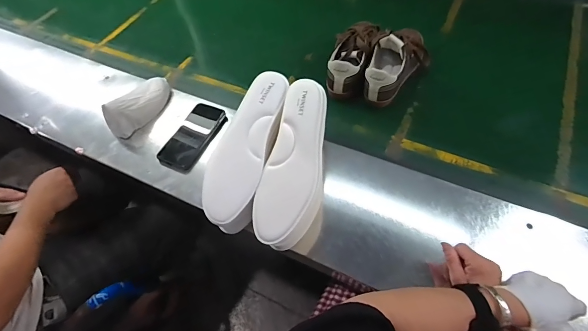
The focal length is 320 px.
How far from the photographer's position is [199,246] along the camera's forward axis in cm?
123.3

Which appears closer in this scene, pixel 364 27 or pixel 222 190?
pixel 222 190

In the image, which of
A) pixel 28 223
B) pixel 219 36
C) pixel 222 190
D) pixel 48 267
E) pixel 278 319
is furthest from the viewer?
pixel 278 319

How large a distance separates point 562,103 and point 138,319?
4.523ft

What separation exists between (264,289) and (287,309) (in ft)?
0.362

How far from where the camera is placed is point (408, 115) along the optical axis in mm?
712

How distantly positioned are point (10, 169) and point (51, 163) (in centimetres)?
17.9

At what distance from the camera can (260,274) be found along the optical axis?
122.0 centimetres

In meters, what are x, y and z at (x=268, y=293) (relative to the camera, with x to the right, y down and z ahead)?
(-0.094, 0.475, 1.200)

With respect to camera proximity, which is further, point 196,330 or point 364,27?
point 196,330

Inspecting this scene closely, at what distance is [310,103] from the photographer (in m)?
0.518

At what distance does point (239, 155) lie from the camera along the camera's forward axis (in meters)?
0.522

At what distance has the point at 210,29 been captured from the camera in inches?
37.06

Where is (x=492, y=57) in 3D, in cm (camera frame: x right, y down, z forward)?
(49.6, -27.1, 80.7)

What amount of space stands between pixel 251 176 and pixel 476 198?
39.6 cm

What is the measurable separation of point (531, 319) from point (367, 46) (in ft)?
1.858

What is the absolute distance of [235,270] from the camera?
1230 mm

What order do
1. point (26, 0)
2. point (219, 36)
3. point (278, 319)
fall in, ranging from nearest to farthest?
point (219, 36), point (278, 319), point (26, 0)

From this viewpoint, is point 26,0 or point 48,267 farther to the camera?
point 26,0

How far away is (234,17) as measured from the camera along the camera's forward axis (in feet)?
3.166

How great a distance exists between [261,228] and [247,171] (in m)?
0.094

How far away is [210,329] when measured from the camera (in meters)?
1.191

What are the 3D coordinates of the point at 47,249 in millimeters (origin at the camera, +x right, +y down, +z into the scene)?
(-559, 190, 730)
